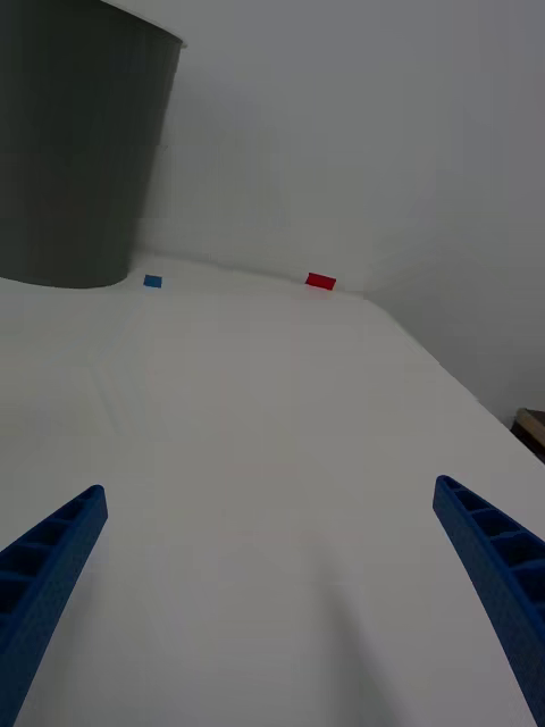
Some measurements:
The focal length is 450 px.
- Is the surface at (290, 420) located more distant from the camera compared to the surface at (108, 623)? True or false?
= true
- the depth at the surface at (295, 141), in millimeters? Digits only.
= 547
- Answer this for the image: the surface at (489, 300) closer to the camera than the surface at (215, 515)? True or false?
= false
- The surface at (108, 623) to the surface at (489, 300), how far, in millimeters? Digits only.
= 729
- From the surface at (295, 141), how far is the surface at (290, 420), in millimeters? Digits only.
= 385
